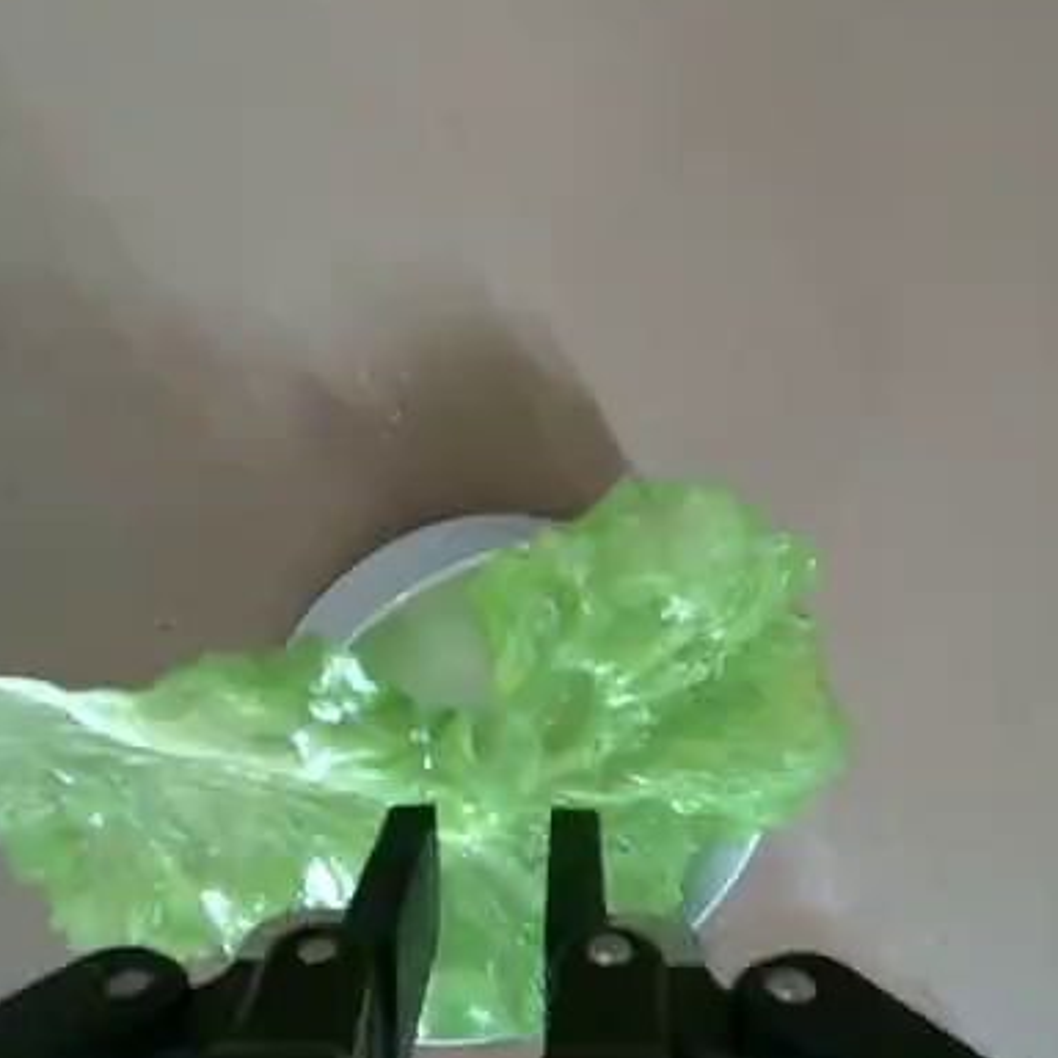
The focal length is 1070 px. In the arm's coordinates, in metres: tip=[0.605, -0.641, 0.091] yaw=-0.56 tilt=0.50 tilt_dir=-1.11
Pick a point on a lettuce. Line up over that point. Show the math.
Lettuce: pixel (497, 723)
Going straight down, the gripper lands at: (481, 836)
Gap right in the image ≈ 0.006 m
Gap up in the image ≈ 0.013 m
Image right, in the arm's axes = (cos(yaw), sin(yaw)) = (cos(-0.56), sin(-0.56)) = (0.847, -0.531)
Image up, in the arm's axes = (-sin(yaw), cos(yaw)) = (0.531, 0.847)
Move = gap right · image right + gap up · image up = 0.006 · (0.847, -0.531) + 0.013 · (0.531, 0.847) = (0.012, 0.008) m
New position = tip + move = (0.605, -0.641) + (0.012, 0.008) = (0.617, -0.633) m
Length of the move = √(0.012² + 0.008²) = 0.014 m
Lined up before moving (within 0.02 m)? 0.014 < 0.02, so yes
